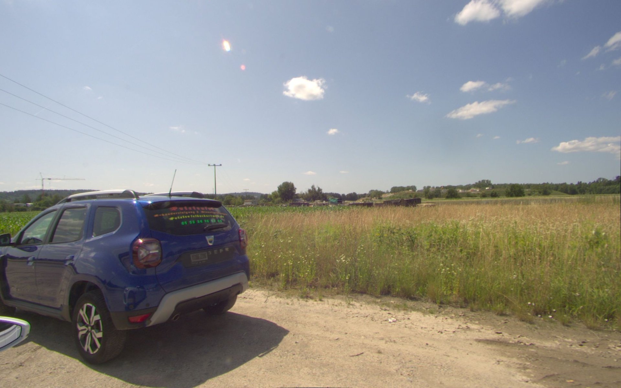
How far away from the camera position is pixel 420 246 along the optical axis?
244 inches

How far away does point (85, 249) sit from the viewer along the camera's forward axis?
319 centimetres

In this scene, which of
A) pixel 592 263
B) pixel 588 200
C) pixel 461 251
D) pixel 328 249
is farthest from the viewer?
pixel 588 200

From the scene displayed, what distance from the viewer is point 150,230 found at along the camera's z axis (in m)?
3.06

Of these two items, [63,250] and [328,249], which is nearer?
[63,250]

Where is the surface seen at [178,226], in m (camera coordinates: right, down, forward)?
(-1.43, 0.27, 3.41)

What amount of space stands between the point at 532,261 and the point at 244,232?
4336mm

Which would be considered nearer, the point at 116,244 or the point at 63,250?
the point at 116,244

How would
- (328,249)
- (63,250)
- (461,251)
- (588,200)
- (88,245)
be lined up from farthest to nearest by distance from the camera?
(588,200)
(328,249)
(461,251)
(63,250)
(88,245)

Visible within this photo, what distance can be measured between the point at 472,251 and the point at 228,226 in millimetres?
4470

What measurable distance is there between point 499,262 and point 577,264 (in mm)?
988

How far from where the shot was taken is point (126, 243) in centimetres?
299

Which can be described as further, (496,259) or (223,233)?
(496,259)

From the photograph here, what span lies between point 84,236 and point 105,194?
1.84ft

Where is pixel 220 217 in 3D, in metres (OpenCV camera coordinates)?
(-1.09, 0.20, 3.81)

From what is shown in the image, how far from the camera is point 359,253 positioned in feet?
20.5

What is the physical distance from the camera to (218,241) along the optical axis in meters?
3.59

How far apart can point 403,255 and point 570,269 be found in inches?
103

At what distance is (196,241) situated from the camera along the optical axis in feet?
11.0

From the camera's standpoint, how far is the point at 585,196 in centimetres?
2410

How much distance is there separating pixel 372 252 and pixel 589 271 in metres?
3.46

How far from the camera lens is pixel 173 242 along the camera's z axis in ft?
10.2

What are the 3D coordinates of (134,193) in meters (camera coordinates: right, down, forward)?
(-1.84, -0.06, 3.30)
